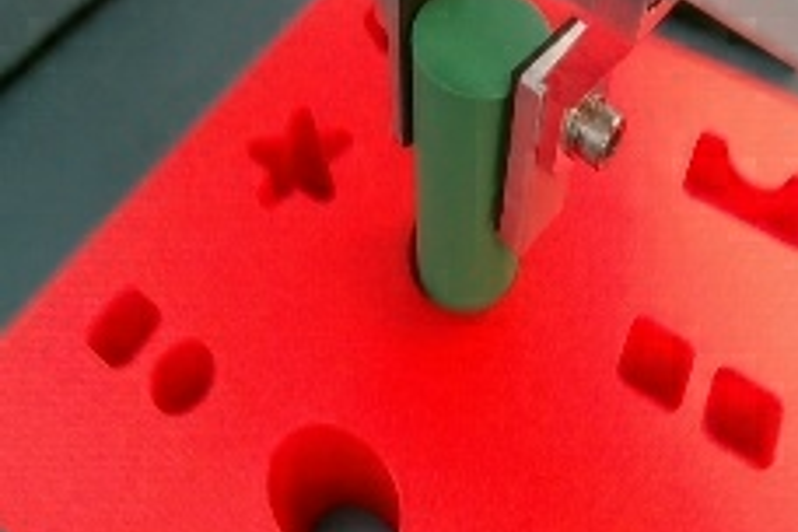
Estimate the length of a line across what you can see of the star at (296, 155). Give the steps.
True size ≈ 3.2 cm
Edges: (253, 158), (341, 152)
Size in the image = √((341 - 253)² + (158 - 152)²) = 88 px
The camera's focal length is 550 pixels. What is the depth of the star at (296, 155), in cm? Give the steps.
Distance = focal length × true size / size in the image = 550 × 3.2 / 88 = 20.0 cm
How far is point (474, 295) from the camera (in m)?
0.16
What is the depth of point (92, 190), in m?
0.26
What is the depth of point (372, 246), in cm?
17.6
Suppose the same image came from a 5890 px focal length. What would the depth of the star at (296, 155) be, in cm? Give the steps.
Distance = focal length × true size / size in the image = 5890 × 3.2 / 88 = 214.2 cm
